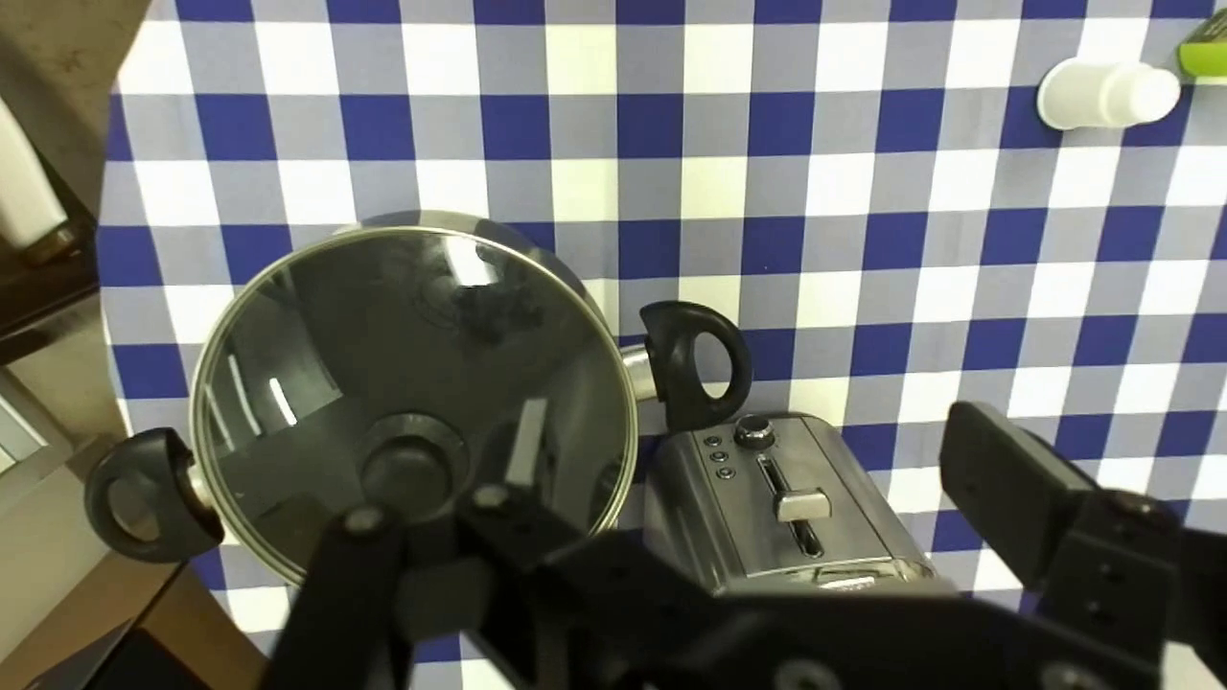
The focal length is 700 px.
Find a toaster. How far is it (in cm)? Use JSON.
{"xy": [769, 516], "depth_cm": 41.4}
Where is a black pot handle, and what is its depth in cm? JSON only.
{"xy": [147, 461], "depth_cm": 40.0}
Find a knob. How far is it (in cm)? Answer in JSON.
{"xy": [752, 434], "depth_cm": 48.0}
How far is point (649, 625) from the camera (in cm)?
8.2
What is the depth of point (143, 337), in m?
0.475
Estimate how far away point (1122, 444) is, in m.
0.546
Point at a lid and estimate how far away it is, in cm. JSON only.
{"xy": [385, 348], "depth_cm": 36.0}
